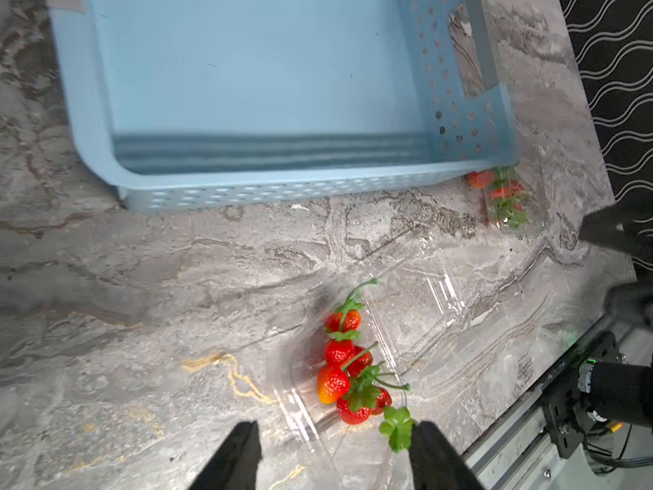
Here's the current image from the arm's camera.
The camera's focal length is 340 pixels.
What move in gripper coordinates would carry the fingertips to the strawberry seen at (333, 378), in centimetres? In gripper coordinates, the offset from the fingertips to the strawberry seen at (333, 378) is 0.5 centimetres left, 8.7 centimetres down and 11.0 centimetres forward.
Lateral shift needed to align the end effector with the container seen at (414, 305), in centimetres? 6.7 centimetres right to line up with the container seen at (414, 305).
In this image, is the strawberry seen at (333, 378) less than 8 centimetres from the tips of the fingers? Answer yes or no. No.
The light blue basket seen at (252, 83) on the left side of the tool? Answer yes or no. Yes.
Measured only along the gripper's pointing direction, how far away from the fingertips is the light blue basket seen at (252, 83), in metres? 0.217 metres from the fingertips.
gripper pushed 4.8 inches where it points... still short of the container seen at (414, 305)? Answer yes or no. Yes.
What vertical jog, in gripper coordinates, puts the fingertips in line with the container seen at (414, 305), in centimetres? The up/down offset of the container seen at (414, 305) from the tool axis, in the gripper's frame, is 8.7 centimetres down.
